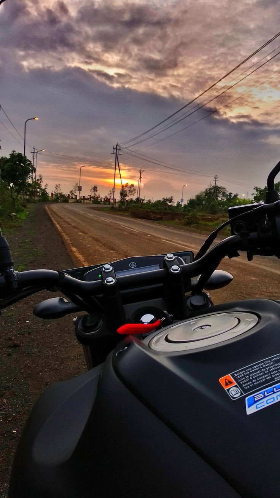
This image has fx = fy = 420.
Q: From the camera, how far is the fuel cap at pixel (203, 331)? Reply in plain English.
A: Roughly 18.7 inches.
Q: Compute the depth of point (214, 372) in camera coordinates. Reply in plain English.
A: Depth: 18.1 inches.
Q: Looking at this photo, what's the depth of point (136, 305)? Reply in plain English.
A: It's roughly 19.8 inches from the lens.
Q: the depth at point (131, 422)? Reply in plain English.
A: About 18.0 inches.
